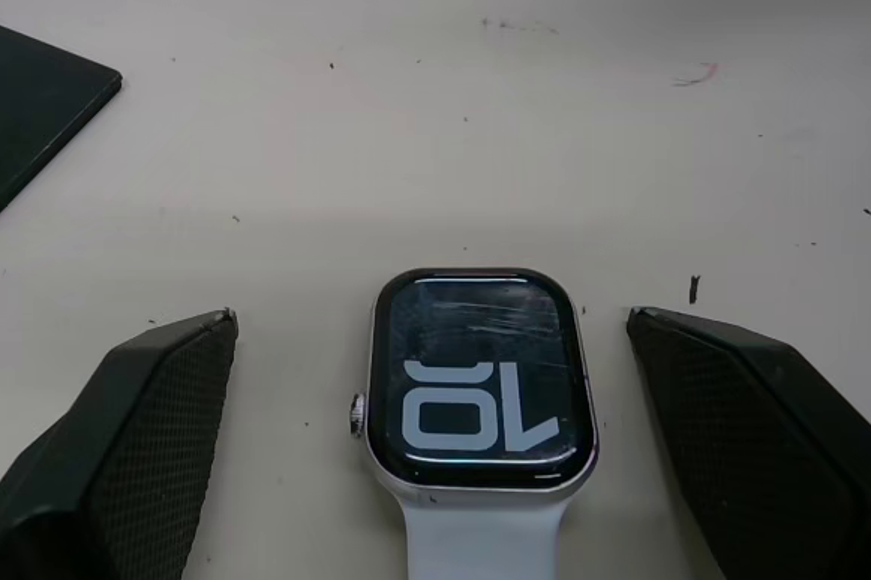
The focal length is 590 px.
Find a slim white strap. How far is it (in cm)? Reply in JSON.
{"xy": [478, 562], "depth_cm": 8.3}
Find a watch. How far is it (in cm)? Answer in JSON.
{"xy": [472, 421], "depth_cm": 8.6}
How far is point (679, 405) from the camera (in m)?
0.087
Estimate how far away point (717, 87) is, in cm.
13.6
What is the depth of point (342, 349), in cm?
10.9
